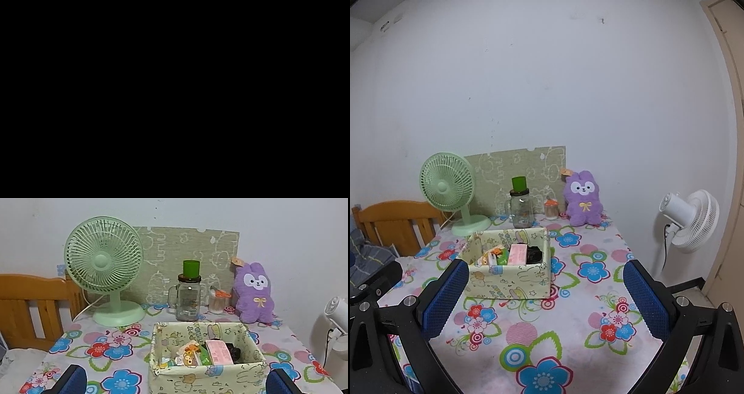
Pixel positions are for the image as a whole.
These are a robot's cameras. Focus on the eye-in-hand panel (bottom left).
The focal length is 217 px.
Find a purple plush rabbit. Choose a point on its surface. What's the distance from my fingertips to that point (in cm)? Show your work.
Where the fingertips would meet: pixel (174, 361), depth ~ 13.1 cm
Purple plush rabbit: pixel (255, 294), depth ~ 67.6 cm
Forward = object depth - fingertip depth = 67.6 - 13.1 = 54.5 cm
Right of the fingertips ~ 26.1 cm
Down from the fingertips ~ -7.0 cm
Distance = sqrt(forward**2 + right**2 + down**2) = sqrt(54.5**2 + 26.1**2 + (-7.0)**2) = 60.8 cm
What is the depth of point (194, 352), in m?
0.366
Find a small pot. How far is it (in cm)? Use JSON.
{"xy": [217, 300], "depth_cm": 72.4}
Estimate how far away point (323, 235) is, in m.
0.718
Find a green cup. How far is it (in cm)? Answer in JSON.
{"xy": [192, 269], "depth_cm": 63.5}
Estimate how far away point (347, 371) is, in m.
1.027
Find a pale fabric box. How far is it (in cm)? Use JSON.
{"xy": [206, 369], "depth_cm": 32.0}
